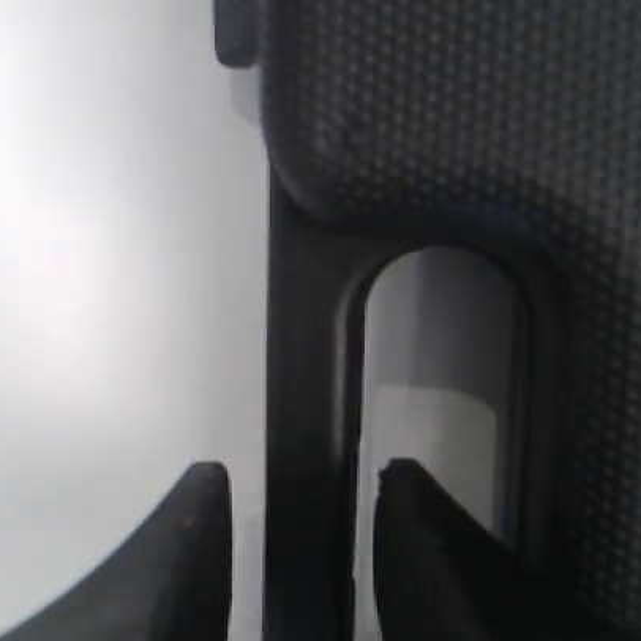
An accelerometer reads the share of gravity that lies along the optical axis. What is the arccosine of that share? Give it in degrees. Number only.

10

